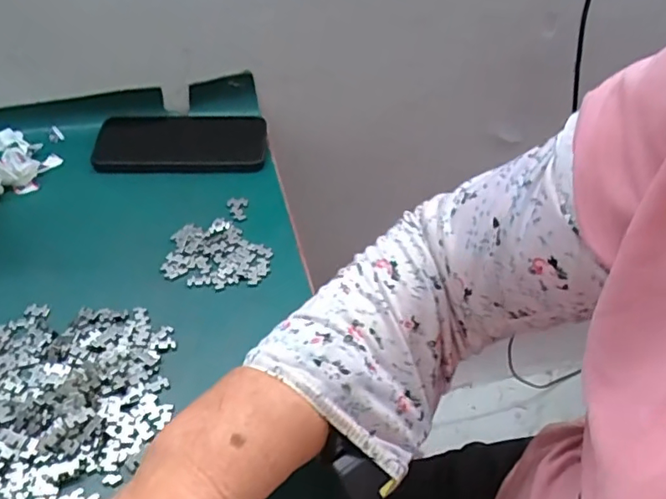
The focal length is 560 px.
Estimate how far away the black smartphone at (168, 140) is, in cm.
55.5
